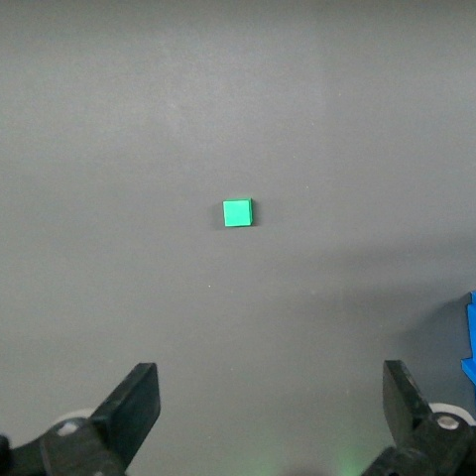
<question>For the TCP to reach the green cube, what translation is needed in the TCP frame? Give it in centimetres.</question>
<answer>7.5 centimeters left, then 7.6 centimeters up, then 39.6 centimeters forward.</answer>
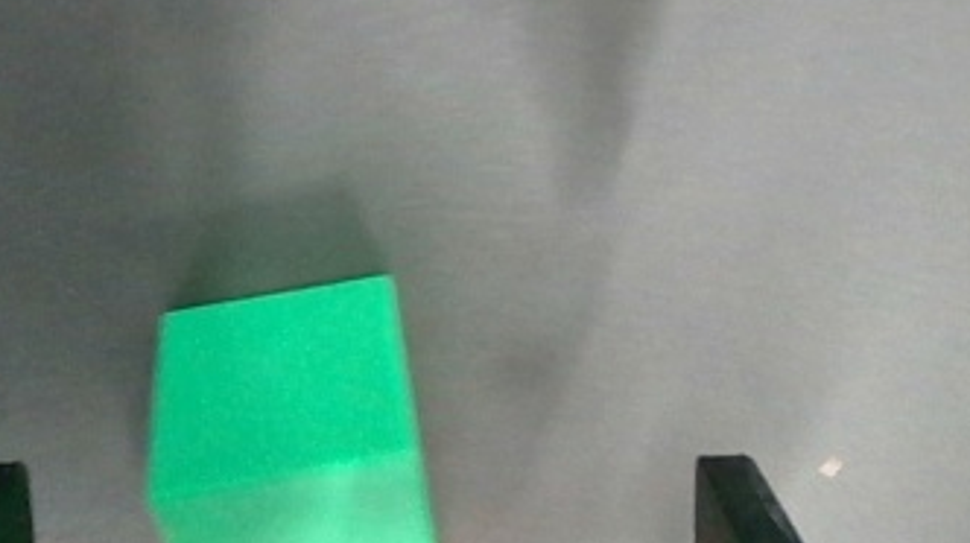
<question>For the TCP to reach the green cube, what translation is needed in the TCP frame? Give it in centimetres.</question>
<answer>0.9 centimeters left, then 1.4 centimeters up, then 1.7 centimeters back.</answer>
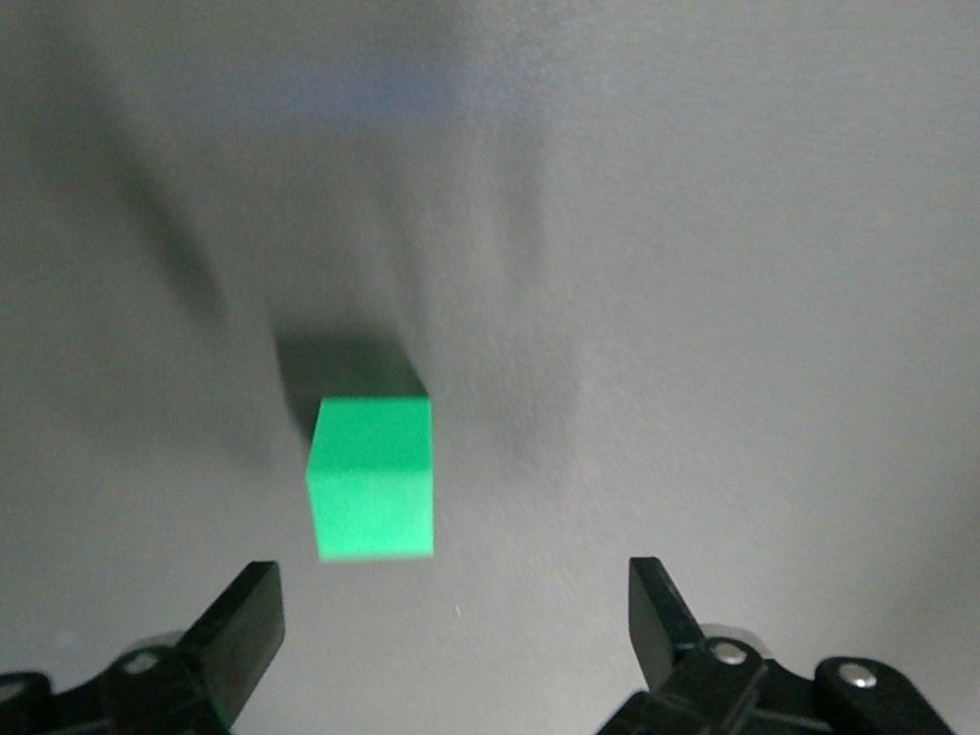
<question>For the TCP to reach the green cube, what translation is needed in the TCP frame? Give it in centimetres.</question>
<answer>2.5 centimeters left, then 3.5 centimeters up, then 0.5 centimeters forward.</answer>
